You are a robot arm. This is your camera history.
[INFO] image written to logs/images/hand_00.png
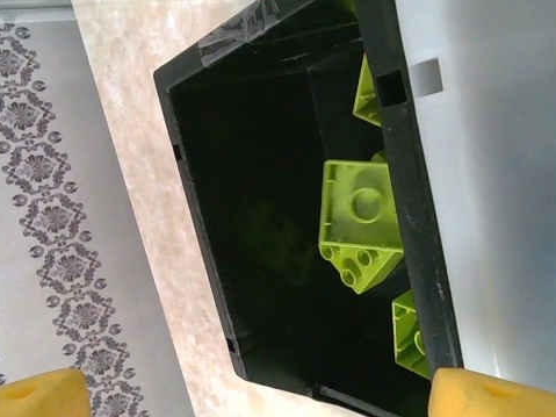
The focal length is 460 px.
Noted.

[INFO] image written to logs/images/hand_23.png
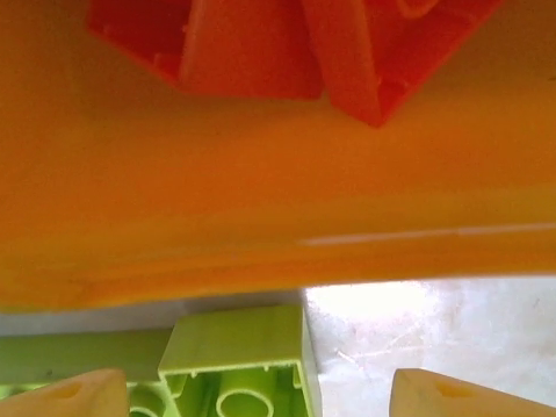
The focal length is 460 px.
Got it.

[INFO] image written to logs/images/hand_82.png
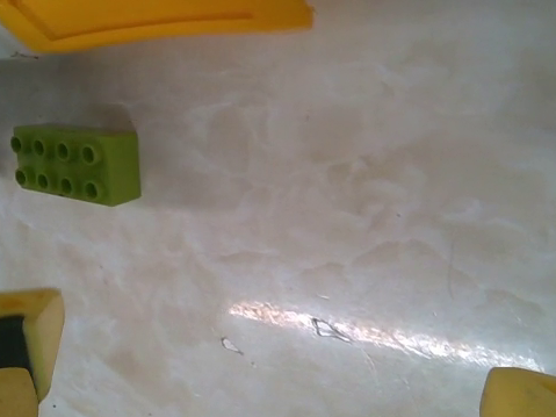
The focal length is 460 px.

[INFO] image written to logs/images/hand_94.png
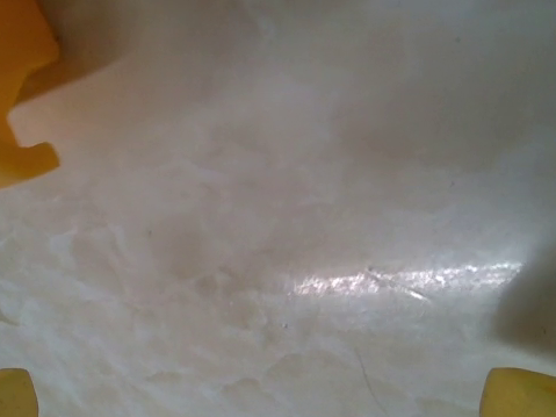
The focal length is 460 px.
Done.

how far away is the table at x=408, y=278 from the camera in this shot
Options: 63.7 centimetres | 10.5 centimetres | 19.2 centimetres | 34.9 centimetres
10.5 centimetres
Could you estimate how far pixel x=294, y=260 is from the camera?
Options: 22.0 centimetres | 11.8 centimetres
11.8 centimetres
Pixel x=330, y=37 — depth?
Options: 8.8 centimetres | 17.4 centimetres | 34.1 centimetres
8.8 centimetres
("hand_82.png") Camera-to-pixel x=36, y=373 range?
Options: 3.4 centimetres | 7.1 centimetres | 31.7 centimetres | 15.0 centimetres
15.0 centimetres
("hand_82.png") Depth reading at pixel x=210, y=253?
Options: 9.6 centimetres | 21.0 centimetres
21.0 centimetres
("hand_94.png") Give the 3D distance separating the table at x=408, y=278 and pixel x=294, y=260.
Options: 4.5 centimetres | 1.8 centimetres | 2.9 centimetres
2.9 centimetres
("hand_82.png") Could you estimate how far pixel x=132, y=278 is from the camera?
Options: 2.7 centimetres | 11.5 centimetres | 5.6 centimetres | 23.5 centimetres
23.5 centimetres
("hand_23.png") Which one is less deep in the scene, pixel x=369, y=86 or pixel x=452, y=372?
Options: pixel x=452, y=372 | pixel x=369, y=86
pixel x=369, y=86
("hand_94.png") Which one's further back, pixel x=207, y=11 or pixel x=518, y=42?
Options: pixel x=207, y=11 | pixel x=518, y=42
pixel x=207, y=11
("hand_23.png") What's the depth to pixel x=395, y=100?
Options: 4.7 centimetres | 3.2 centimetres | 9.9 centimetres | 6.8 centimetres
6.8 centimetres
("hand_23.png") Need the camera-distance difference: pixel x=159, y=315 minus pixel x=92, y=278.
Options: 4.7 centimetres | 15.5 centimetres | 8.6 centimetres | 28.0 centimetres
4.7 centimetres
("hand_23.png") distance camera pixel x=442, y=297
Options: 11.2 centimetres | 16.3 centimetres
11.2 centimetres
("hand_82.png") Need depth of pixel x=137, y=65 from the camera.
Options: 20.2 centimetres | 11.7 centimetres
20.2 centimetres
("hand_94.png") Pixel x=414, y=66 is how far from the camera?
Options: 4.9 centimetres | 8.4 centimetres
8.4 centimetres
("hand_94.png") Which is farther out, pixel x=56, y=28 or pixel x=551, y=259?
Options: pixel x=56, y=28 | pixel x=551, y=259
pixel x=56, y=28
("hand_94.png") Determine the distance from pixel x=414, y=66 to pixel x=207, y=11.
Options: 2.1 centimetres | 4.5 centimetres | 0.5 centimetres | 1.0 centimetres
4.5 centimetres
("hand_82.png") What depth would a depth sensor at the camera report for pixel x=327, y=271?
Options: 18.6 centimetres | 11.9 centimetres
18.6 centimetres
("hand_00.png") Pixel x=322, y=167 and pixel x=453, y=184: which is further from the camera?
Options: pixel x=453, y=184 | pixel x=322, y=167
pixel x=322, y=167
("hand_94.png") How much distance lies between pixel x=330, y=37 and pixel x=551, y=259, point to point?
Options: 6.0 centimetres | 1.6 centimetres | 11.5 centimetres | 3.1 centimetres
6.0 centimetres
